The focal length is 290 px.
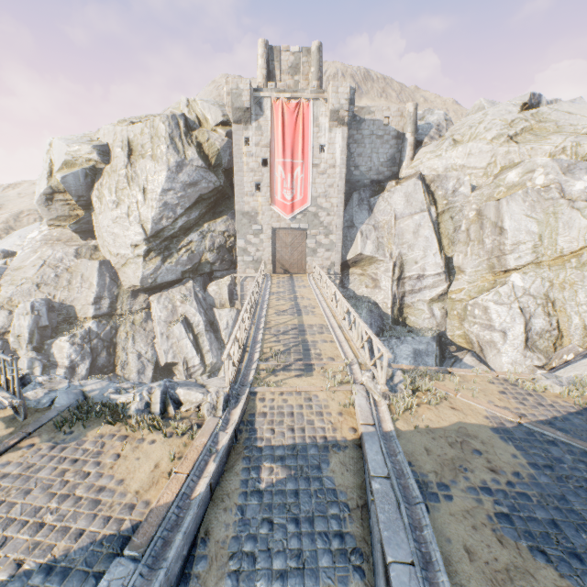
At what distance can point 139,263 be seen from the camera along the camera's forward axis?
2428 centimetres

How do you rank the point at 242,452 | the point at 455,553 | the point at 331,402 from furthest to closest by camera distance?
the point at 331,402
the point at 242,452
the point at 455,553

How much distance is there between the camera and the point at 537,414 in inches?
296

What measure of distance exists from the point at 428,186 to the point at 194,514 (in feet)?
90.3

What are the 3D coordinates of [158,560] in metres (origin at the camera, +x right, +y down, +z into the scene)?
(-1.93, 3.81, 4.18)

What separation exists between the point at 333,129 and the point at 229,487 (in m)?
24.6

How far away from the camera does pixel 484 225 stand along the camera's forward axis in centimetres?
2153

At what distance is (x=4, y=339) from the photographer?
22281mm

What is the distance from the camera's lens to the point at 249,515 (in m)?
5.40

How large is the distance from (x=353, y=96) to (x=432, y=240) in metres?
12.8

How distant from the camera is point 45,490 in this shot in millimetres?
5254

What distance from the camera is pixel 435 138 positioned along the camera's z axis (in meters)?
26.3

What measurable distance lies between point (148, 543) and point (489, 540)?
514cm

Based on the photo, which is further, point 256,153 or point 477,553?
point 256,153

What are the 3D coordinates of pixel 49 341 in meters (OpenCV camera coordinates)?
(-18.56, 3.67, 22.38)

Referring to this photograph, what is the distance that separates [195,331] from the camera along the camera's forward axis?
80.2 feet

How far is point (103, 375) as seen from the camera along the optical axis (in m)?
22.0

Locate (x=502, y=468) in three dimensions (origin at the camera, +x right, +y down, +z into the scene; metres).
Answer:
(4.17, 3.49, 5.86)

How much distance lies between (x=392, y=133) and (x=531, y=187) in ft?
39.9

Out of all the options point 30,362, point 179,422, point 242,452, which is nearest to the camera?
point 242,452

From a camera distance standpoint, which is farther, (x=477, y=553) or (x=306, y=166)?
(x=306, y=166)

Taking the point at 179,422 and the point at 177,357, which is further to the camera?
the point at 177,357

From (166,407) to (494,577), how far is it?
23.1 ft
